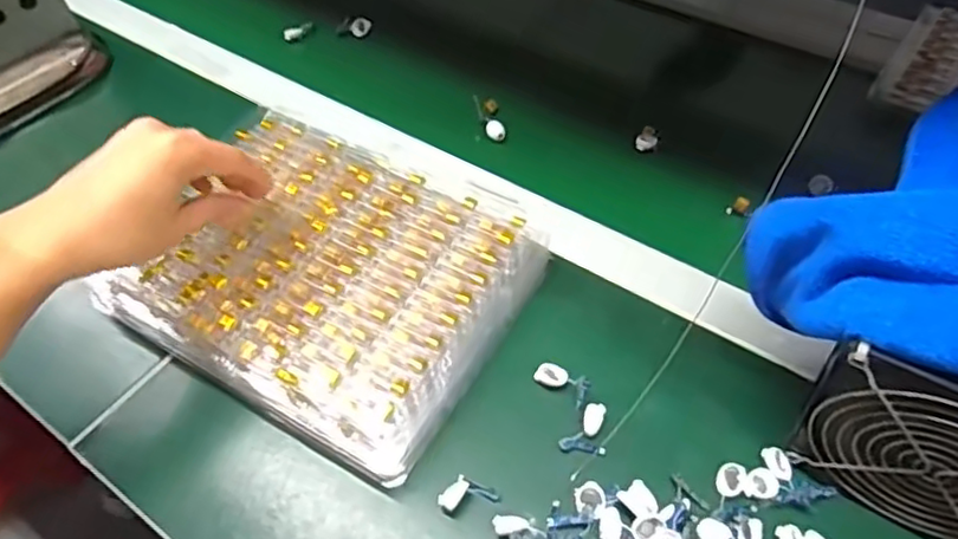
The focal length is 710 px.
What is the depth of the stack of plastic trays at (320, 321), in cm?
49.0
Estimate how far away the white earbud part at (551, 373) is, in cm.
44.7
